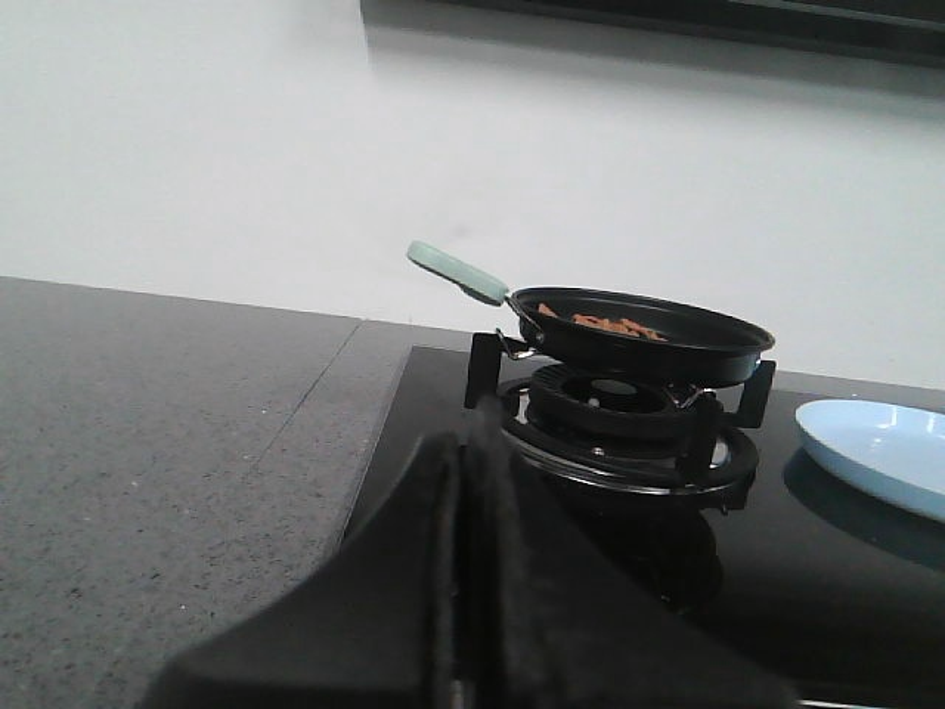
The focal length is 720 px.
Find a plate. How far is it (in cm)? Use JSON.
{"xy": [883, 449], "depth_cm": 52.0}
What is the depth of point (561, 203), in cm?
72.7
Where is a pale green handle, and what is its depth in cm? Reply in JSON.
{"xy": [483, 287], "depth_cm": 41.7}
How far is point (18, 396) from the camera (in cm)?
46.1
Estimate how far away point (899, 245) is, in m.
0.730
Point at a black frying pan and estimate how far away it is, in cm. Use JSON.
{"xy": [700, 333], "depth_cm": 51.5}
